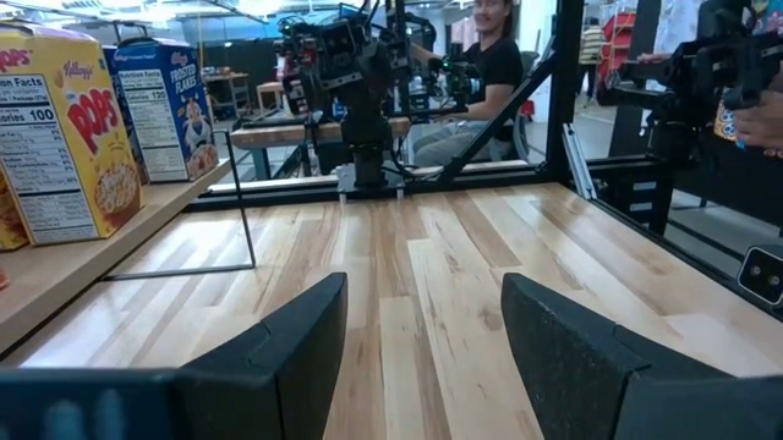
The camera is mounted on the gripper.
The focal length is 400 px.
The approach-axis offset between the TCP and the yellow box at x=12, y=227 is 128 millimetres.
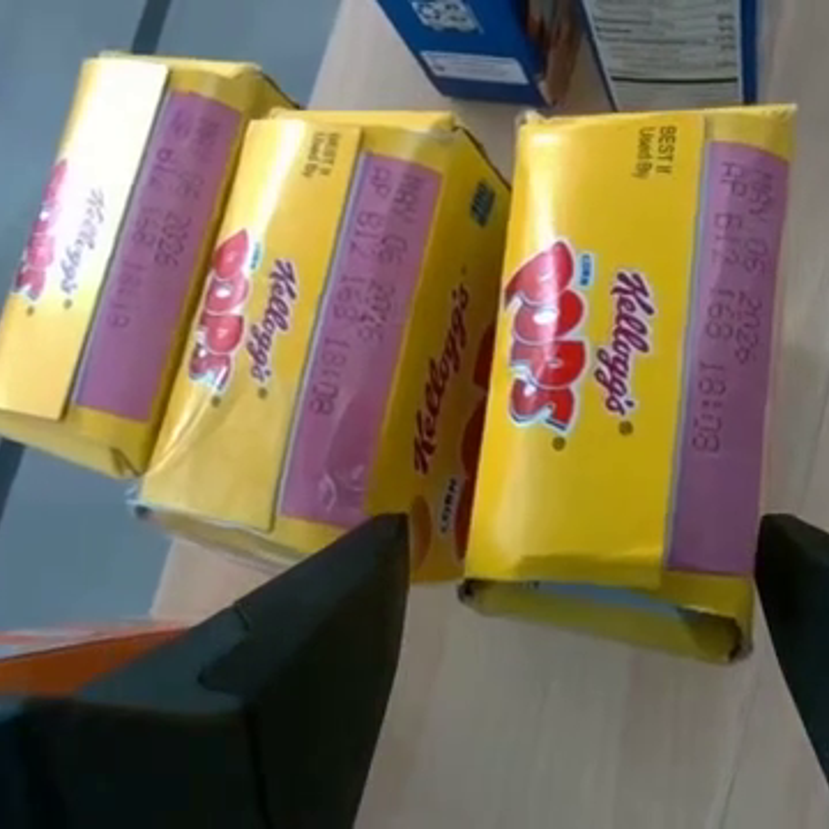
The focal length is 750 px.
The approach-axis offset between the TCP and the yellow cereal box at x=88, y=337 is 21 millimetres.
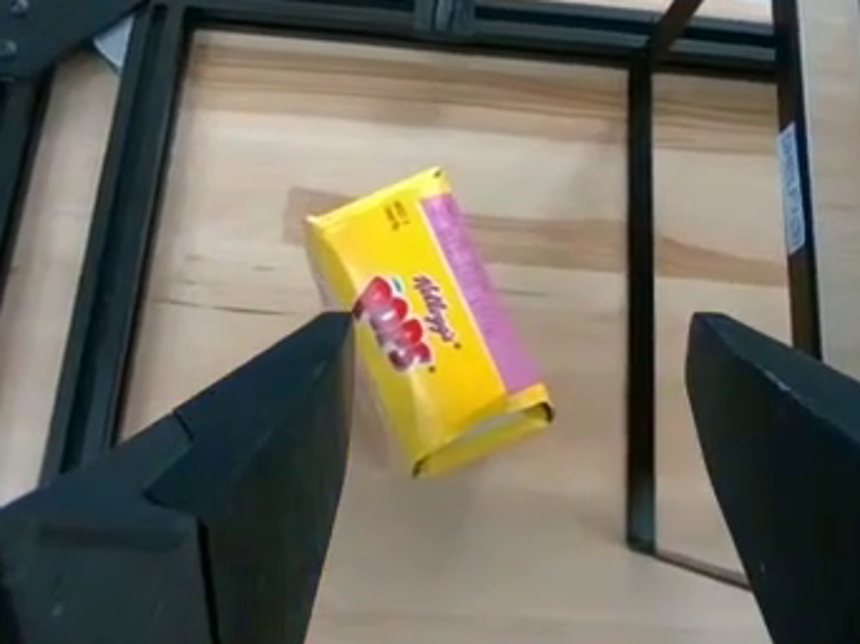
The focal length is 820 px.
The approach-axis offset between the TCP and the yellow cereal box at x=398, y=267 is 98 millimetres.
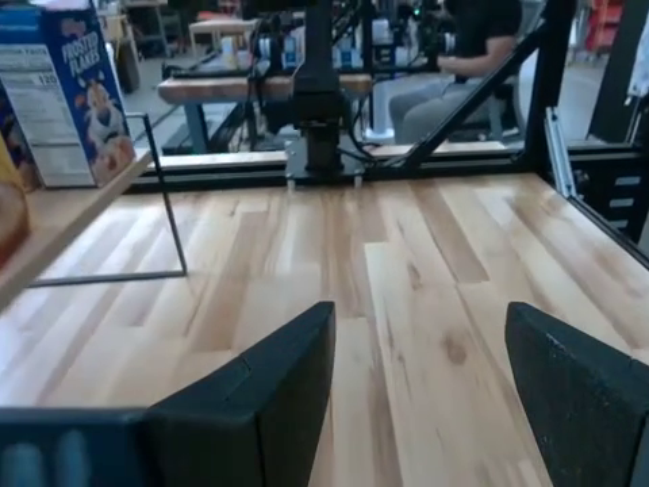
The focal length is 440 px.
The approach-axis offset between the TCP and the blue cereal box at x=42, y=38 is 211 millimetres.
